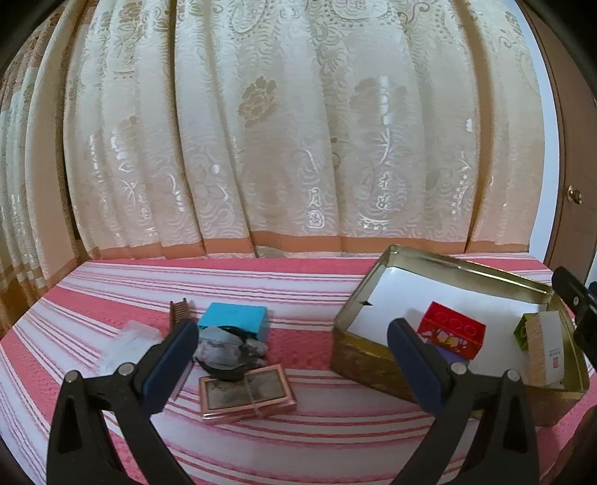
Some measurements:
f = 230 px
[INFO] distance from camera to the gold rectangular metal tin @ column 368, row 358 (centimetres): 16
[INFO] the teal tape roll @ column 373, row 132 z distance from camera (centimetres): no teal tape roll in view
[INFO] blue box visible: true
[INFO] cream brocade curtain in view: true
[INFO] depth to the surface at column 279, row 252 (centimetres): 41
[INFO] more distant of the surface at column 209, row 147 / the surface at column 247, row 191: surface at column 247, row 191
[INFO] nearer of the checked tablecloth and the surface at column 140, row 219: no checked tablecloth in this image
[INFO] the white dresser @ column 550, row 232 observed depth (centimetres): white dresser not visible
